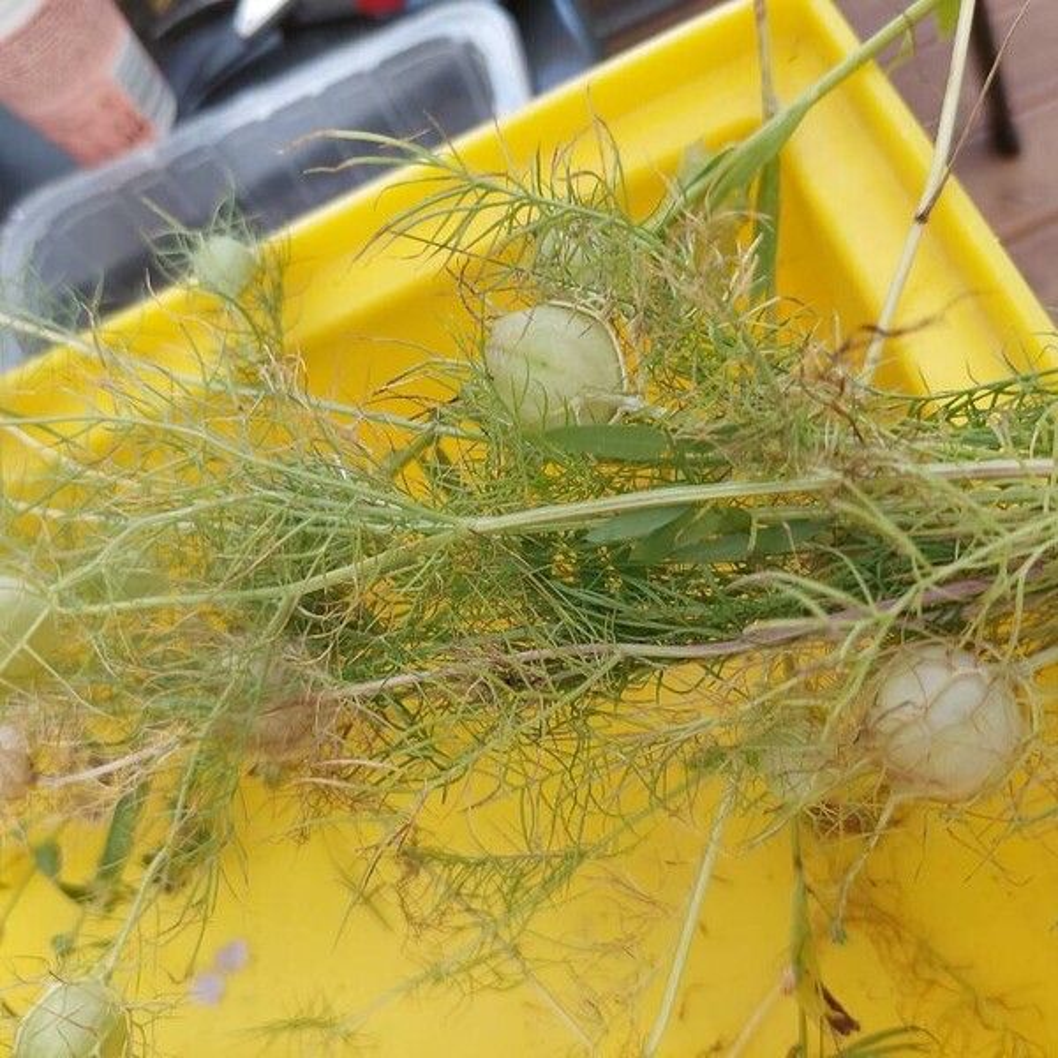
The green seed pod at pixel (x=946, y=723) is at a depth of 289 millimetres.
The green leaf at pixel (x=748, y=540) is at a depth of 298 millimetres.
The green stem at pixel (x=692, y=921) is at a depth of 334 millimetres.
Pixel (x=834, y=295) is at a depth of 405 millimetres.
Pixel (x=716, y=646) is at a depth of 303 millimetres.
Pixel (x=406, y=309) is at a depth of 409 millimetres.
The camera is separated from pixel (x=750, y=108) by 408 millimetres.
